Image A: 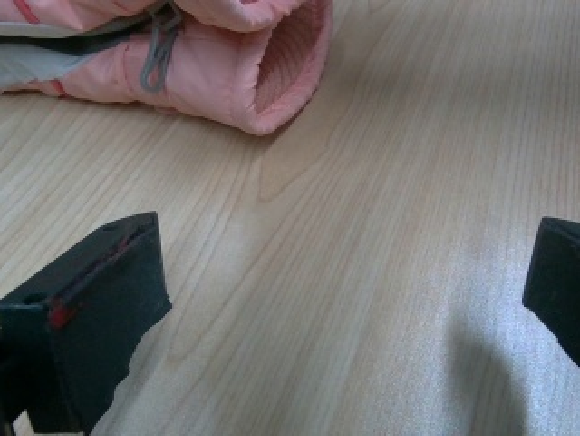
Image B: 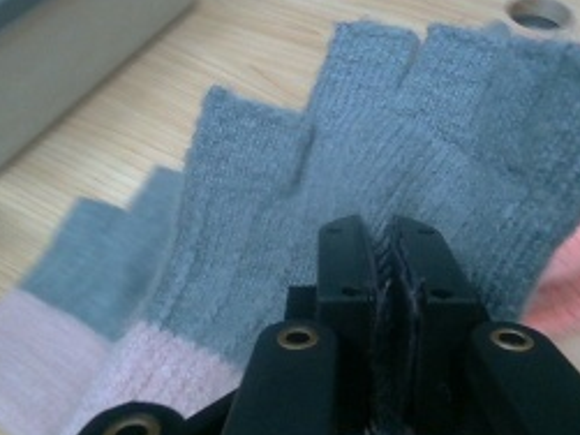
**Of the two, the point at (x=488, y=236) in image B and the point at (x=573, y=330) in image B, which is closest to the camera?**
The point at (x=488, y=236) in image B.

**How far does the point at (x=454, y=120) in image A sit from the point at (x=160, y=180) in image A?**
11.7 cm.

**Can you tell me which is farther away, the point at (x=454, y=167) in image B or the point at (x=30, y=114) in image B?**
The point at (x=30, y=114) in image B.

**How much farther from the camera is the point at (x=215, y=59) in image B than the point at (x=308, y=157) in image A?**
23.1 cm.

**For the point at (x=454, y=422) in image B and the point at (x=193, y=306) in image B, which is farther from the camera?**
The point at (x=193, y=306) in image B.

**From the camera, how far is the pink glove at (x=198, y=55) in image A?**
14.2 cm.

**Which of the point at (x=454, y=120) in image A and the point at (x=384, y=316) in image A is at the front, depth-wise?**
The point at (x=384, y=316) in image A.

